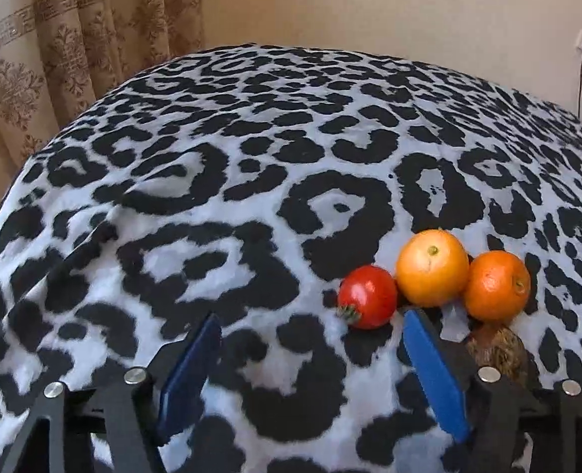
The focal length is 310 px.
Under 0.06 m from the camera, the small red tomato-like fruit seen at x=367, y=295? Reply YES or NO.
NO
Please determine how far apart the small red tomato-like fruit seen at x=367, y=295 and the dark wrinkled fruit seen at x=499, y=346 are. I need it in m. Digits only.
0.068
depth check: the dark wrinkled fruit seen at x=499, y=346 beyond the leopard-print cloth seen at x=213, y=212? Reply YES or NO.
NO
